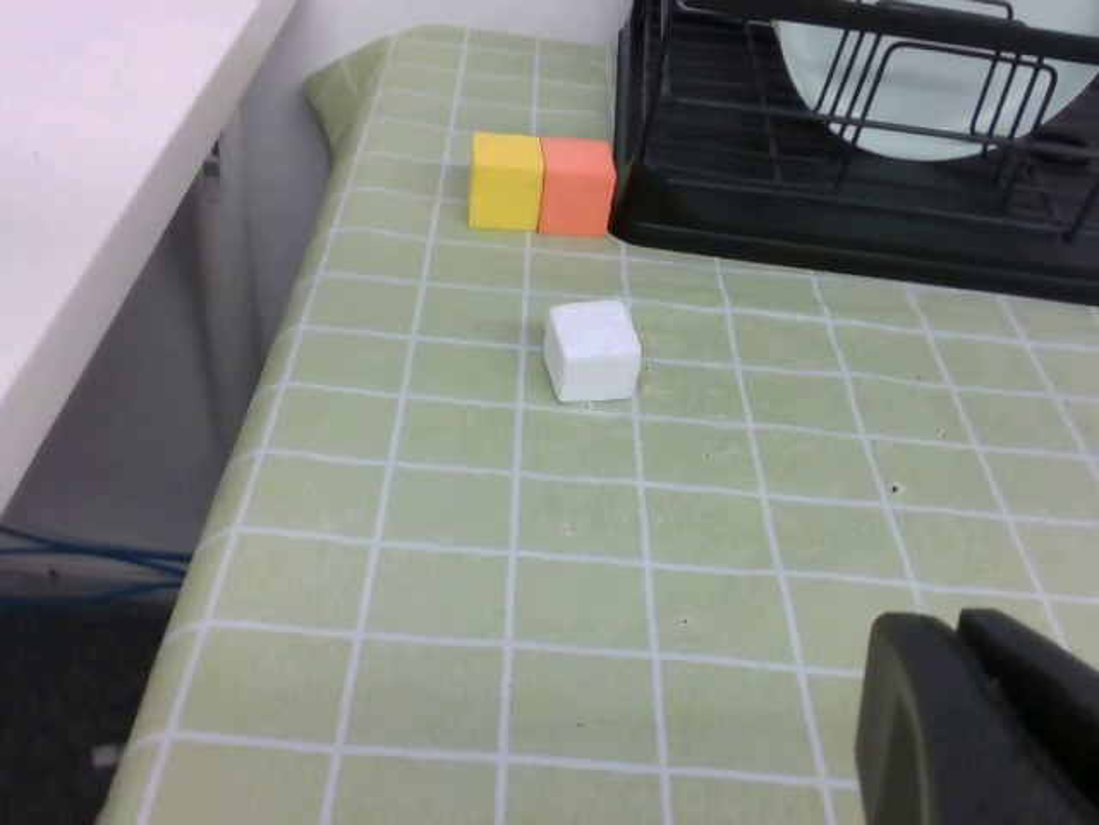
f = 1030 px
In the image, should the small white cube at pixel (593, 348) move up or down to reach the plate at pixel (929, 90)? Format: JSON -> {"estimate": "up"}
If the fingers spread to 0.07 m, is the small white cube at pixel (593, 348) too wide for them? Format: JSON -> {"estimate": false}
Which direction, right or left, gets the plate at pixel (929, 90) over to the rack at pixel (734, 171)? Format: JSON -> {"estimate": "left"}
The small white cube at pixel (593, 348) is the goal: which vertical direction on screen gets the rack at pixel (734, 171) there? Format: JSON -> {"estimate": "down"}
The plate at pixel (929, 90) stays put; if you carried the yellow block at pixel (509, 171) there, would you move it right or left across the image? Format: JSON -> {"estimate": "right"}
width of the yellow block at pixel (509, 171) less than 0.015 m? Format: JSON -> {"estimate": false}
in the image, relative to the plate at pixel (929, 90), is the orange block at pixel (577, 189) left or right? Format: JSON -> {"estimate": "left"}
